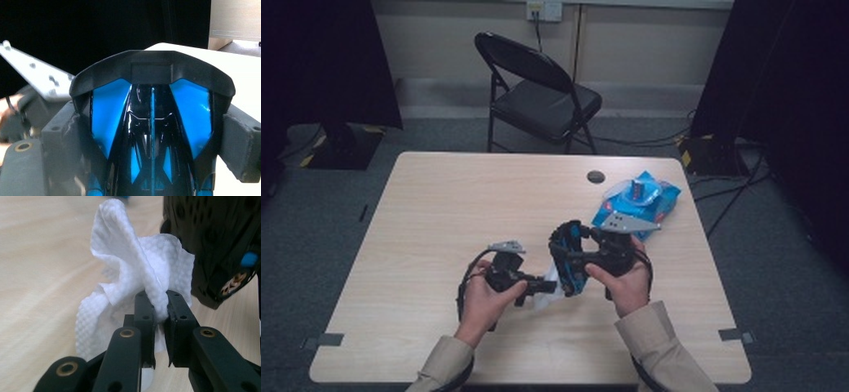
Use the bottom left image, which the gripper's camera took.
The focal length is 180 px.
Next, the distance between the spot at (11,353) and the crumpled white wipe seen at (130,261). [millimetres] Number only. 87
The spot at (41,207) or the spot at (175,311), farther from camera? spot at (41,207)
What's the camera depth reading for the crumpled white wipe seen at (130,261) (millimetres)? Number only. 96
